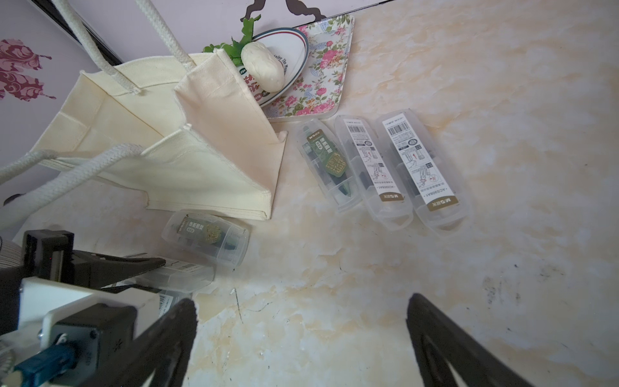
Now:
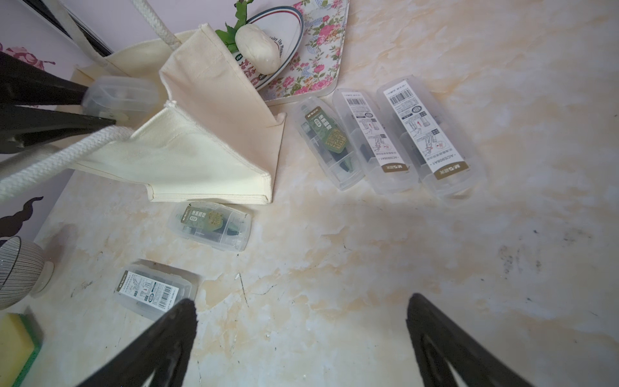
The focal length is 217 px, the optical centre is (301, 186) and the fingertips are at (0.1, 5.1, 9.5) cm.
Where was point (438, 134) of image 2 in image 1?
[432, 168]
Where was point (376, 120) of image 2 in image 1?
[375, 149]
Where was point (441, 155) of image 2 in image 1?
[433, 188]
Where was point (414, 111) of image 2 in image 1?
[410, 143]
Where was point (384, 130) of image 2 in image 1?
[382, 159]
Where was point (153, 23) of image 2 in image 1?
[169, 43]
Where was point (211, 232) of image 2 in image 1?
[208, 245]
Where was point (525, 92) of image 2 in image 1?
[509, 135]
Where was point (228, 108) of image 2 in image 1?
[234, 126]
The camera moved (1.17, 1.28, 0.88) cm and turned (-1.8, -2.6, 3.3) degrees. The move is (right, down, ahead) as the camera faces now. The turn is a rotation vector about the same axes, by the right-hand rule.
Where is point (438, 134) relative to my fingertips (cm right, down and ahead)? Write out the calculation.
In image 1: (432, 168)
Lens distortion: small, but non-square pixels can throw off triangulation
Depth ≈ 19.5 cm
Right of the camera ≈ 12.4 cm
Down from the camera ≈ -4.3 cm
From the fingertips = (right, down, depth) - fingertips = (12.4, -4.3, 19.5) - (0.1, 5.1, 9.5) = (12.3, -9.4, 10.0) cm
Between the fingers? no
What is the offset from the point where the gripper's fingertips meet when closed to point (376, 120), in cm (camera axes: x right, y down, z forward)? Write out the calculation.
In image 1: (375, 149)
Lens distortion: small, but non-square pixels can throw off triangulation
Depth ≈ 22.4 cm
Right of the camera ≈ 7.8 cm
Down from the camera ≈ -6.3 cm
From the fingertips = (right, down, depth) - fingertips = (7.8, -6.3, 22.4) - (0.1, 5.1, 9.5) = (7.7, -11.4, 12.9) cm
Between the fingers? no
